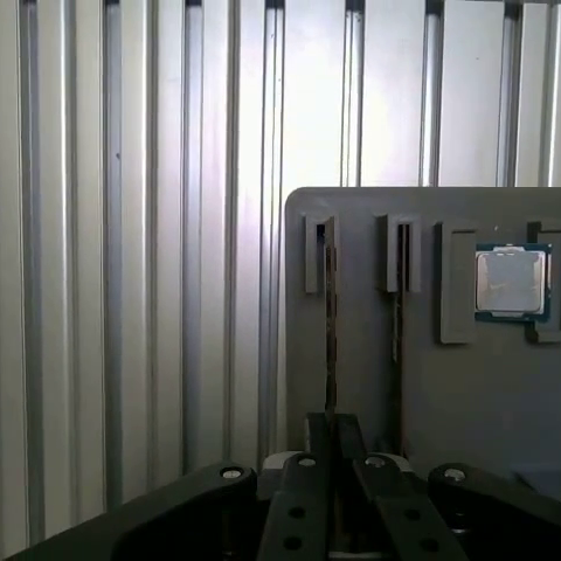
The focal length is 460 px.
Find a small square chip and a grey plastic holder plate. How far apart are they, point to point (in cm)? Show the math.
Small square chip: pixel (513, 292), depth ≈ 21.9 cm
Grey plastic holder plate: pixel (503, 396), depth ≈ 23.1 cm
Offset in the image plane ≈ 5.3 cm
Depth offset = 23.1 - 21.9 = 1.2 cm
Total distance = √(offset in the image plane² + depth offset²) = √(5.3² + 1.2²) = 5.4 cm
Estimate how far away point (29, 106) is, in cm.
22.5
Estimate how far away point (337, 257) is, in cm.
22.2
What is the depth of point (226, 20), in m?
0.224
